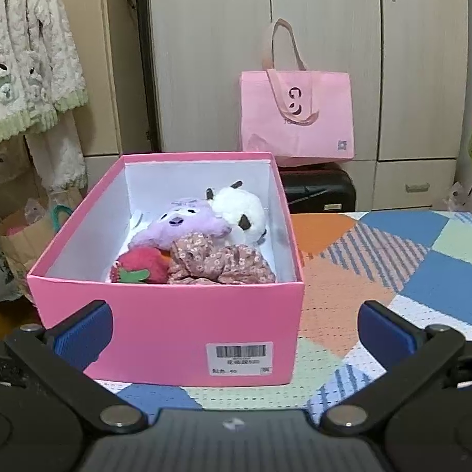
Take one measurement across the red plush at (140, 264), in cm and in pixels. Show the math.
Actual size ≈ 5.4 cm
Endpoints: (114, 264), (170, 265)
Size in pixels = √((170 − 114)² + (265 − 264)²) = 56 px
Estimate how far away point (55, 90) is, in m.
0.997
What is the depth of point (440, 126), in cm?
115.8
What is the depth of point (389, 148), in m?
1.187
